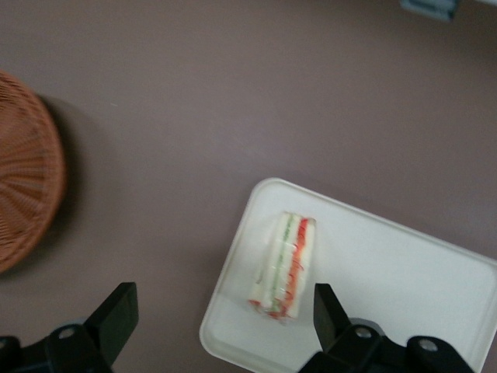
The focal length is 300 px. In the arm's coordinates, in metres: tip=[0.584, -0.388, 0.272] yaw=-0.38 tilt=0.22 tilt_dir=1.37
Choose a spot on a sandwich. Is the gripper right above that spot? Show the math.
Sandwich: pixel (286, 264)
Going straight down, the gripper lands at: (248, 236)
Error right in the image ≈ 0.048 m
Error up in the image ≈ -0.028 m
Image right, in the arm's axes = (cos(yaw), sin(yaw)) = (cos(-0.38), sin(-0.38)) = (0.929, -0.371)
Image up, in the arm's axes = (-sin(yaw), cos(yaw)) = (0.371, 0.929)
Move = error right × image right + error up × image up = 0.048 × (0.929, -0.371) + (-0.028) × (0.371, 0.929) = (0.034, -0.044) m
Target = tip + move = (0.584, -0.388) + (0.034, -0.044) = (0.618, -0.432) m
Length of the move = √(0.034² + (-0.044)²) = 0.056 m
Lined up (within 0.02 m)? 0.056 ≥ 0.02, so no
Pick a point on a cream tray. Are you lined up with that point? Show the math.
Cream tray: pixel (403, 296)
Going straight down, the gripper lands at: (248, 236)
Error right in the image ≈ 0.214 m
Error up in the image ≈ -0.086 m
Image right, in the arm's axes = (cos(yaw), sin(yaw)) = (cos(-0.38), sin(-0.38)) = (0.929, -0.371)
Image up, in the arm's axes = (-sin(yaw), cos(yaw)) = (0.371, 0.929)
Move = error right × image right + error up × image up = 0.214 × (0.929, -0.371) + (-0.086) × (0.371, 0.929) = (0.167, -0.159) m
Target = tip + move = (0.584, -0.388) + (0.167, -0.159) = (0.751, -0.547) m
Length of the move = √(0.167² + (-0.159)²) = 0.231 m
Lined up (within 0.02 m)? 0.231 ≥ 0.02, so no
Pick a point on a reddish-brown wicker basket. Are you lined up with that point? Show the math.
Reddish-brown wicker basket: pixel (23, 202)
Going straight down, the gripper lands at: (248, 236)
Error right in the image ≈ -0.320 m
Error up in the image ≈ 0.053 m
Image right, in the arm's axes = (cos(yaw), sin(yaw)) = (cos(-0.38), sin(-0.38)) = (0.929, -0.371)
Image up, in the arm's axes = (-sin(yaw), cos(yaw)) = (0.371, 0.929)
Move = error right × image right + error up × image up = -0.320 × (0.929, -0.371) + 0.053 × (0.371, 0.929) = (-0.278, 0.168) m
Target = tip + move = (0.584, -0.388) + (-0.278, 0.168) = (0.306, -0.220) m
Length of the move = √((-0.278)² + 0.168²) = 0.325 m
Lined up (within 0.02 m)? 0.325 ≥ 0.02, so no
